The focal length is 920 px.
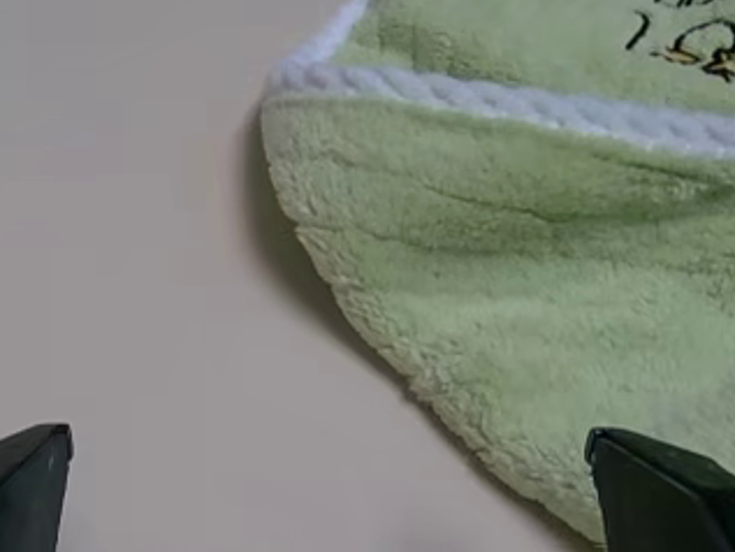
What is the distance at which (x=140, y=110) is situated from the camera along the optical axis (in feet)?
0.807

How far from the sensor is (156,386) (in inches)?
7.28

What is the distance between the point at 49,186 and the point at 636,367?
0.144 meters

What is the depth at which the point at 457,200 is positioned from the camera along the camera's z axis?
0.206m

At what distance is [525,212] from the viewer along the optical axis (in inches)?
8.27

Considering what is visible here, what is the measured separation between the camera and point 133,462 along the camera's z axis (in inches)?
6.78

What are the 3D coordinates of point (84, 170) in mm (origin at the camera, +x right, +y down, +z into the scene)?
(-71, -27, 227)

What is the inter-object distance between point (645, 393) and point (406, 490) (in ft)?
0.196

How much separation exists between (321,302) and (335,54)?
2.67 inches

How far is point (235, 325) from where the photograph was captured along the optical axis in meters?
0.199

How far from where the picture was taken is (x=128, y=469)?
171 mm

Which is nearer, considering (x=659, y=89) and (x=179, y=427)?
(x=179, y=427)

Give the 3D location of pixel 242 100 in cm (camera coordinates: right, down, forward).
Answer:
(-3.4, -4.7, 25.4)

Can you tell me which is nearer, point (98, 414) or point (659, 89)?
point (98, 414)

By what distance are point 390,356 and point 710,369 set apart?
72mm

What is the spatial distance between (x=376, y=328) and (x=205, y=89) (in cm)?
9.4

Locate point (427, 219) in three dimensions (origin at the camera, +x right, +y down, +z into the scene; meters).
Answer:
(0.013, -0.012, 0.206)

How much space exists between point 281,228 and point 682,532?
0.141m

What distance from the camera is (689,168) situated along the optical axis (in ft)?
0.692

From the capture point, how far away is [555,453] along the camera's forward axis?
7.41 inches
